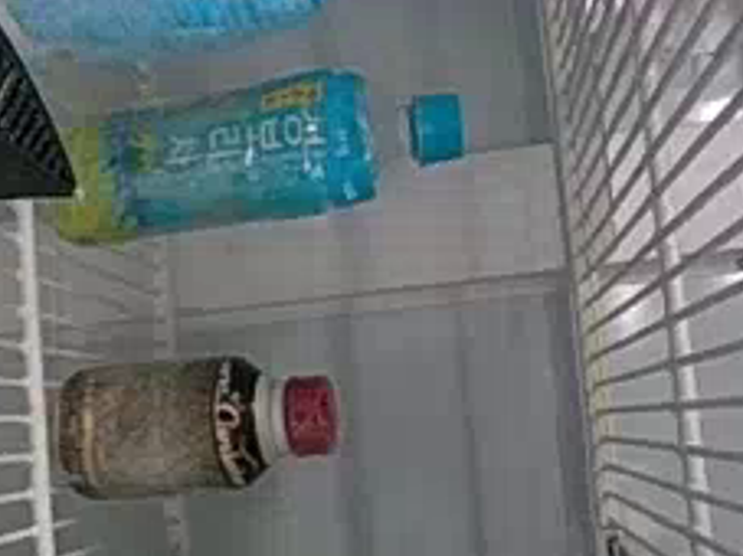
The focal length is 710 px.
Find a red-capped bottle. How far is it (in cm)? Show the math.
Position in the image: (162, 426)
Endpoints: (58, 436), (339, 415)
Size in pixels = sqrt((339 - 58)**2 + (436 - 415)**2) = 282 px
Actual size ~ 13.2 cm
Distance from the camera = focal length * actual size / size in pixels = 710 * 13.2 / 282 = 33.2 cm
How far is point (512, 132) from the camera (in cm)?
48.5
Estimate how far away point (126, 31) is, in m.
0.209
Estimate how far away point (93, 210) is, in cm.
34.2
